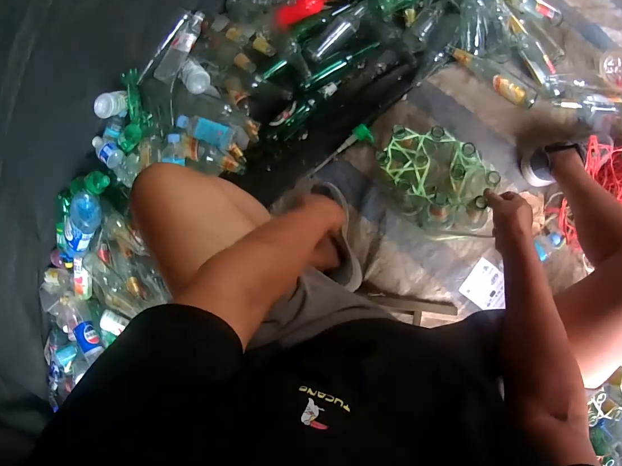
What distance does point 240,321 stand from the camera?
313mm

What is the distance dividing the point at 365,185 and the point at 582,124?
63.6cm

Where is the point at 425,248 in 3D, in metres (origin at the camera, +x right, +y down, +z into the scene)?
(0.274, 0.037, 0.798)

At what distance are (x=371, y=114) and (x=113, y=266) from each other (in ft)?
2.98

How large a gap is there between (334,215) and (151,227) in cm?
30.4

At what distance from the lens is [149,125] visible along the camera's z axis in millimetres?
841

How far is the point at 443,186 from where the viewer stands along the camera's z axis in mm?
674

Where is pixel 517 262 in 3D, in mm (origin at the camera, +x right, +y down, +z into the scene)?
(287, 39, 422)

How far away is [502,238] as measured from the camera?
46.4 centimetres

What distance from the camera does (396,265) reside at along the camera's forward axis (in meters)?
0.82

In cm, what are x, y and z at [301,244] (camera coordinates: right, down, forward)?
(-1.3, 1.5, 46.3)

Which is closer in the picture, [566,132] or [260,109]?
[566,132]

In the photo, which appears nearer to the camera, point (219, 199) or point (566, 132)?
point (219, 199)

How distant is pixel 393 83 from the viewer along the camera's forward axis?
859mm

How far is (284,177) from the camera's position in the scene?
3.067 ft

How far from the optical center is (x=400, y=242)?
2.716 feet

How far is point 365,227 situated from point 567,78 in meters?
0.68

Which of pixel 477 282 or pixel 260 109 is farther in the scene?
pixel 260 109

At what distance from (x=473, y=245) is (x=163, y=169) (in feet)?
2.23

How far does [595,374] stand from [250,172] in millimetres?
924

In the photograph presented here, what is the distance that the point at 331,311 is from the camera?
479mm
